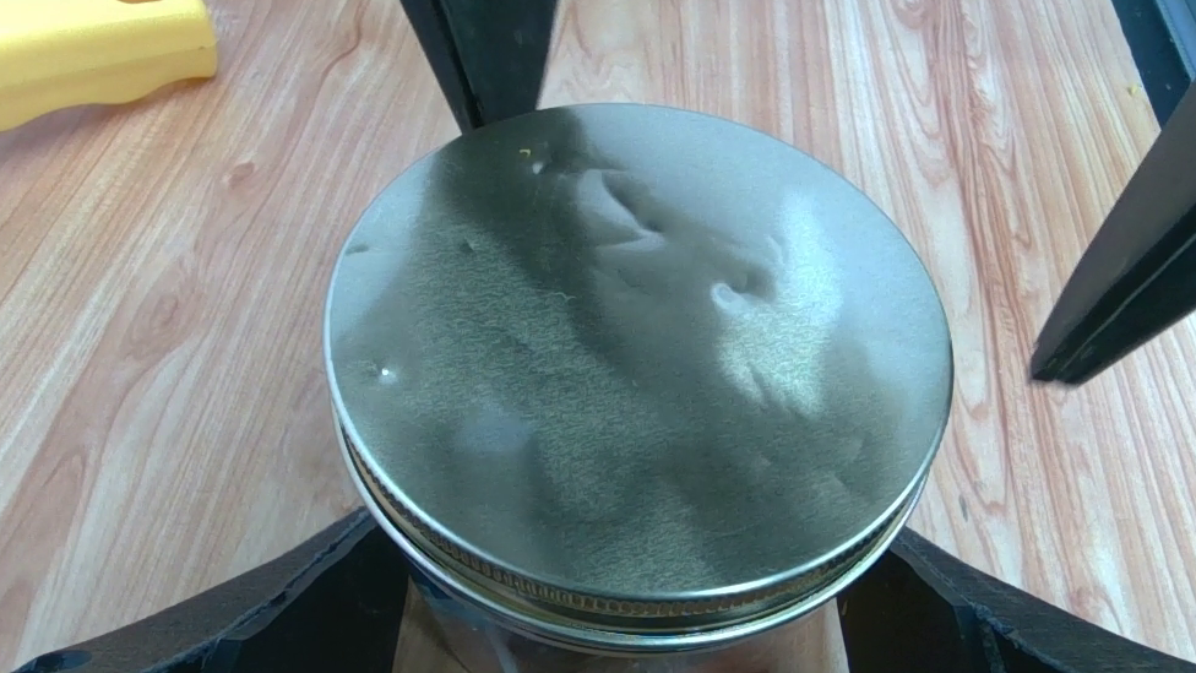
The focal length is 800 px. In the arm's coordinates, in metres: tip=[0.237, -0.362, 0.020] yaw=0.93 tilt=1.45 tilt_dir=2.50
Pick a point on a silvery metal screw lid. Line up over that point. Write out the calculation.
Silvery metal screw lid: pixel (643, 359)
Going straight down, the gripper lands at: (623, 524)
Error right in the image ≈ 0.000 m
Error up in the image ≈ -0.006 m (as if seen from straight overhead; perspective puts the point's pixel above the landing spot)
Image right, in the arm's axes = (cos(yaw), sin(yaw)) = (cos(0.93), sin(0.93)) = (0.598, 0.802)
Image up, in the arm's axes = (-sin(yaw), cos(yaw)) = (-0.802, 0.598)
Move = error right × image right + error up × image up = 0.000 × (0.598, 0.802) + (-0.006) × (-0.802, 0.598) = (0.005, -0.004) m
Target = tip + move = (0.237, -0.362) + (0.005, -0.004) = (0.242, -0.366) m
Distance to move = √(0.005² + (-0.004)²) = 0.006 m
Lined up to begin with (within 0.02 m)? 0.006 < 0.02, so yes
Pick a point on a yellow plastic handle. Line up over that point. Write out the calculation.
Yellow plastic handle: pixel (16, 57)
Going straight down, the gripper lands at: (623, 524)
Error right in the image ≈ -0.142 m
Error up in the image ≈ 0.101 m
Image right, in the arm's axes = (cos(yaw), sin(yaw)) = (cos(0.93), sin(0.93)) = (0.598, 0.802)
Image up, in the arm's axes = (-sin(yaw), cos(yaw)) = (-0.802, 0.598)
Move = error right × image right + error up × image up = -0.142 × (0.598, 0.802) + 0.101 × (-0.802, 0.598) = (-0.166, -0.053) m
Target = tip + move = (0.237, -0.362) + (-0.166, -0.053) = (0.071, -0.415) m
Distance to move = √((-0.166)² + (-0.053)²) = 0.174 m
Lined up to begin with (within 0.02 m)? 0.174 ≥ 0.02, so no
